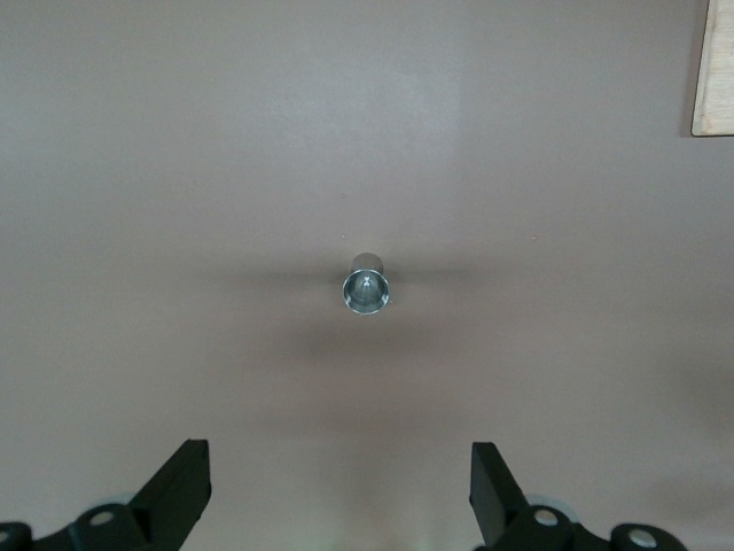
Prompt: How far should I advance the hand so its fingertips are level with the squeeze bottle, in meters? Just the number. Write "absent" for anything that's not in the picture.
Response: absent

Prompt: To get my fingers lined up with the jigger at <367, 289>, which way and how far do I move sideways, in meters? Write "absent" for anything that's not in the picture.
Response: right 0.006

